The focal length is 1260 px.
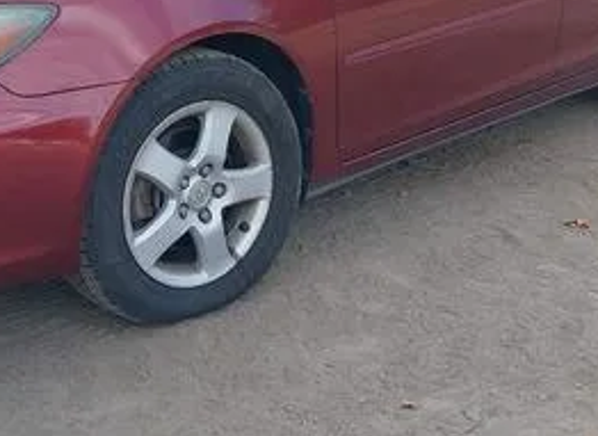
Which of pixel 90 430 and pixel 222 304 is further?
pixel 222 304

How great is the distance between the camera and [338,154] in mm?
3747

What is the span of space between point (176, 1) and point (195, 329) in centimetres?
90

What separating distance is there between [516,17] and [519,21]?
0.09 ft

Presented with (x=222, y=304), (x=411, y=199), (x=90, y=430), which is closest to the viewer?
(x=90, y=430)

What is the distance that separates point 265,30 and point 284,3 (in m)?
0.10

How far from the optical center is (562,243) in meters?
4.12

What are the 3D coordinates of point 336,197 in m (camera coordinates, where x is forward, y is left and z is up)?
(4.46, -0.13, 0.07)

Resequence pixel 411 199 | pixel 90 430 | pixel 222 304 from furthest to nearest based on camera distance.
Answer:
pixel 411 199
pixel 222 304
pixel 90 430

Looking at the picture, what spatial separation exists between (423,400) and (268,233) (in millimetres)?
708

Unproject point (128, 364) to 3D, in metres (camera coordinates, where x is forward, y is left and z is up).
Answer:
(3.25, 0.44, -0.38)

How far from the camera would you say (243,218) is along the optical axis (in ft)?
11.7

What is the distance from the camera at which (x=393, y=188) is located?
15.0ft

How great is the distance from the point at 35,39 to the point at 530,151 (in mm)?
2607

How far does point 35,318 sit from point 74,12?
940 mm

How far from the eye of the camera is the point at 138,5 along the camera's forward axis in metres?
3.08

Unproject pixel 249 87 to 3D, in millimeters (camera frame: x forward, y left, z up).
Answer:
(3376, 132, 351)

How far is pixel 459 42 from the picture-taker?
4.02 metres

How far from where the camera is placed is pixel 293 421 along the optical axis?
9.91 ft

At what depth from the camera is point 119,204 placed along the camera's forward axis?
3145 millimetres

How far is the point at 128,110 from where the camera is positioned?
10.2 ft
